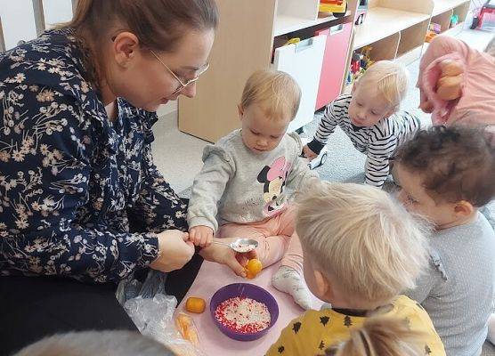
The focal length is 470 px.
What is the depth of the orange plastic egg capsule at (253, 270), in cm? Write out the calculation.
Edges: (252, 258), (252, 278)
Physical span across the view ~ 5.2 cm
Apparent span = 278 - 258 = 20 px
Depth = focal length * physical span / apparent span = 470 * 5.2 / 20 = 122.2 cm
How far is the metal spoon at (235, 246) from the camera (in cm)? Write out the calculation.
Edges: (212, 242), (258, 242)
Physical span across the view ~ 11.9 cm
Apparent span = 258 - 212 = 46 px
Depth = focal length * physical span / apparent span = 470 * 11.9 / 46 = 121.6 cm
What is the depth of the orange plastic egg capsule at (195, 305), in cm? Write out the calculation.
Edges: (184, 305), (206, 305)
Physical span across the view ~ 5.4 cm
Apparent span = 206 - 184 = 22 px
Depth = focal length * physical span / apparent span = 470 * 5.4 / 22 = 115.4 cm
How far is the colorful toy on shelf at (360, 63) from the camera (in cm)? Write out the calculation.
Edges: (370, 45), (347, 85)
Physical span across the view ~ 28.8 cm
Apparent span = sqrt((370 - 347)**2 + (85 - 45)**2) = 46 px
Depth = focal length * physical span / apparent span = 470 * 28.8 / 46 = 294.3 cm
